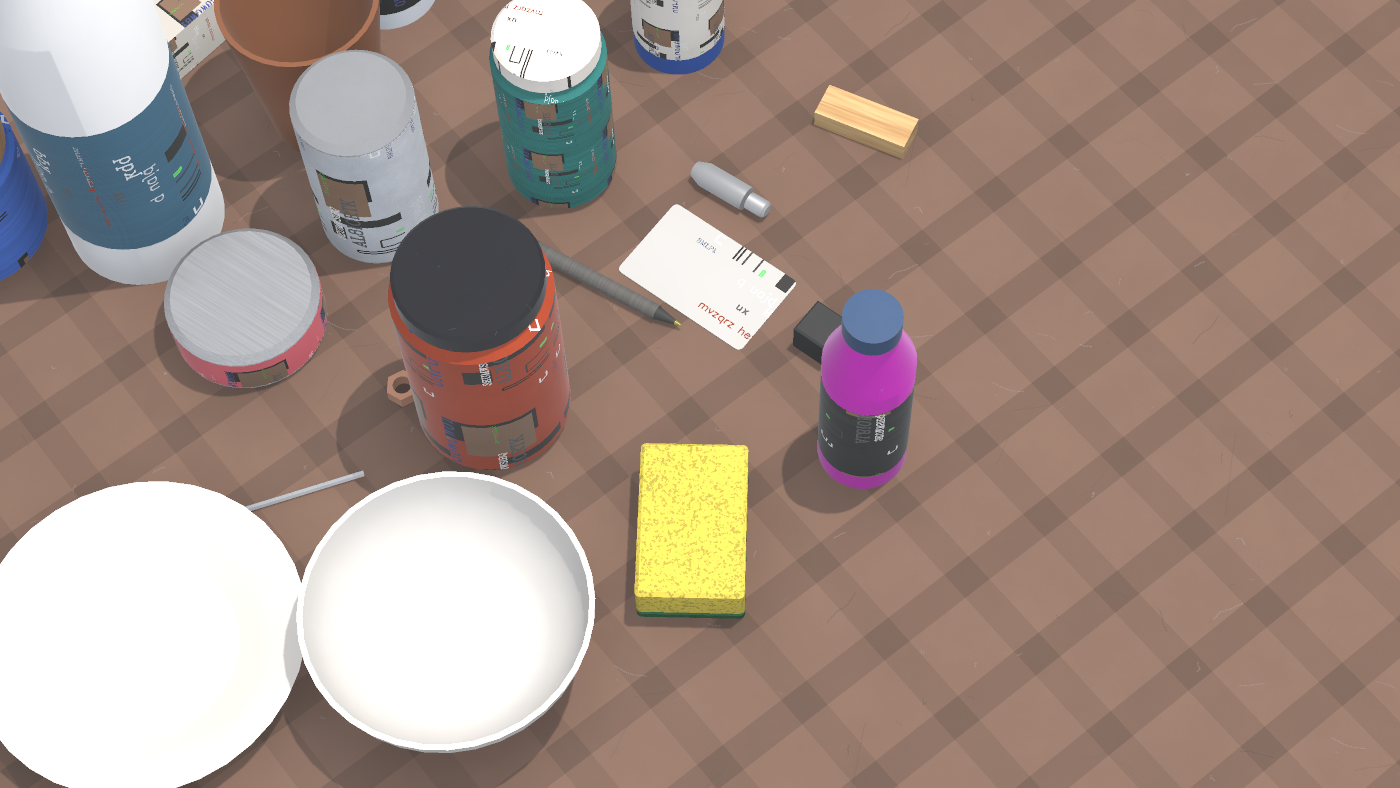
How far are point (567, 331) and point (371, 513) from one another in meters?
0.17

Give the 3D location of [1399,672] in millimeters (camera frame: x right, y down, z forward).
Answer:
(360, 143, 1337)

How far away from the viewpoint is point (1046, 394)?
141.2 cm

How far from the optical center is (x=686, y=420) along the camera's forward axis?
1.41 meters

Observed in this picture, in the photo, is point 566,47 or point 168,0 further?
point 168,0

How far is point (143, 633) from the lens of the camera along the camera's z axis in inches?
53.41

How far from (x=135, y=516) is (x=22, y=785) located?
0.15 meters

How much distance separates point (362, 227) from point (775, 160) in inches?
9.44

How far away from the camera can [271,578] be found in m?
1.36

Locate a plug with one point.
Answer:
(729, 188)

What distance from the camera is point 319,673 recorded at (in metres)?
1.30

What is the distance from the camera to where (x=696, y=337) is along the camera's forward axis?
1432 millimetres

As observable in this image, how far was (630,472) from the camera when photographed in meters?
1.40

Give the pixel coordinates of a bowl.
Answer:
[446,611]

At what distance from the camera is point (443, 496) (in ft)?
4.43

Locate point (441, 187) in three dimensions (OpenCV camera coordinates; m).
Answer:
(-0.147, -0.117, 1.478)

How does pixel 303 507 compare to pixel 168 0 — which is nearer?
pixel 303 507

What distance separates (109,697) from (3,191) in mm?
280
